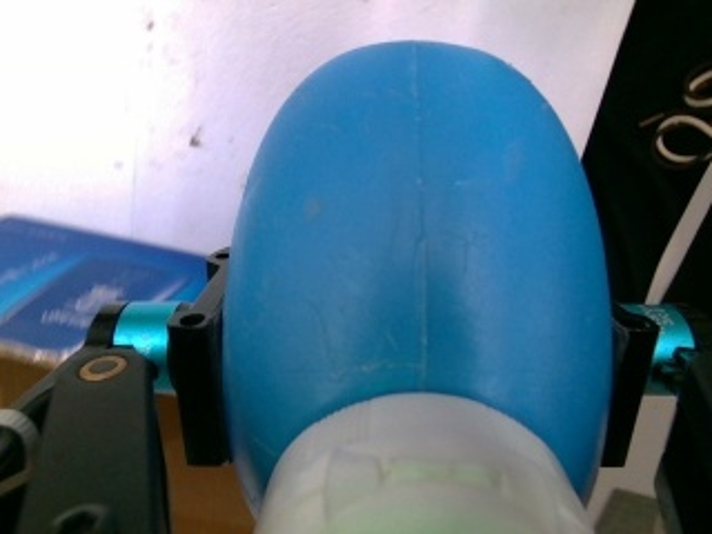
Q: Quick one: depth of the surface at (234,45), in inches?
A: 12.1 inches
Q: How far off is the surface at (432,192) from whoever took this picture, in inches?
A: 2.9 inches
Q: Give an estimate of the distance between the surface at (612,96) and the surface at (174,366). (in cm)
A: 45.3 centimetres
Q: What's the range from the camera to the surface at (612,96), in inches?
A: 16.5 inches
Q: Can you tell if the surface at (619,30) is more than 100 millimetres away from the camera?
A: yes
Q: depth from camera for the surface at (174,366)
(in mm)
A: 82 millimetres
